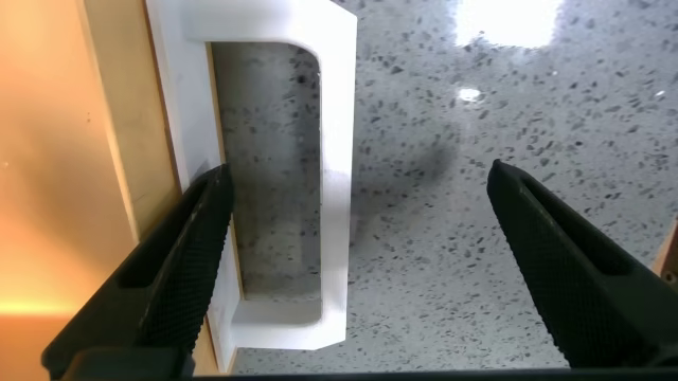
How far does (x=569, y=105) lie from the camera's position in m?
0.142

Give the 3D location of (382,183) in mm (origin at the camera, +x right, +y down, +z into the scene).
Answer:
(24, -3, 161)

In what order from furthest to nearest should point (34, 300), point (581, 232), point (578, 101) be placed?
point (34, 300) > point (578, 101) > point (581, 232)

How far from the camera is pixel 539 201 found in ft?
0.317

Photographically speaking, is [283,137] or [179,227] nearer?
[179,227]

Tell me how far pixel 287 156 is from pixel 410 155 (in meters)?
0.056

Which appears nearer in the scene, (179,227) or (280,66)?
(179,227)

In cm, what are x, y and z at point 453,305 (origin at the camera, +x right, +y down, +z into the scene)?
(6.8, 6.5, 19.2)

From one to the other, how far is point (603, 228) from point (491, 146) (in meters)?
0.075

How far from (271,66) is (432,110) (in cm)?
7.0

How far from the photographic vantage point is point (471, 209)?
0.165 metres

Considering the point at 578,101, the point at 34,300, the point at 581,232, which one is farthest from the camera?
the point at 34,300

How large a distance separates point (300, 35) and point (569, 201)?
0.145 metres

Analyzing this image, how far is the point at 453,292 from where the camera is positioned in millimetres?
188

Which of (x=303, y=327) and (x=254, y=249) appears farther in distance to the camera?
(x=254, y=249)

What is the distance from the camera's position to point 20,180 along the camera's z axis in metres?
0.140

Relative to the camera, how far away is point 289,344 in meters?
0.159

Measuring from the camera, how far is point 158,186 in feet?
0.341

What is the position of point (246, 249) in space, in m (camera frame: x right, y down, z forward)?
(-0.046, 0.032, 0.183)

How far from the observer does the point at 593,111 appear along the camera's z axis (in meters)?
0.142

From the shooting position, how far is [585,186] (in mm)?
157

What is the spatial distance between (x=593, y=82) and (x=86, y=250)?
0.226 metres

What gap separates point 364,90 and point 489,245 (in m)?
0.101
